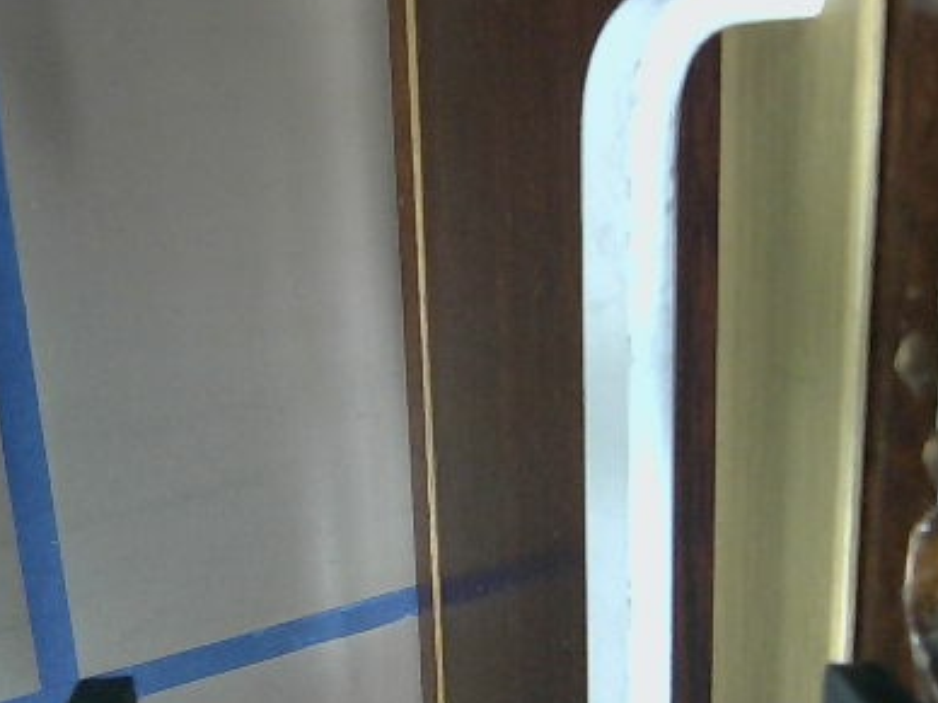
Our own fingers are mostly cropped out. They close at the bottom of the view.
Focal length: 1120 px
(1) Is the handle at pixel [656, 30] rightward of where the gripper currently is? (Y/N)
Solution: Y
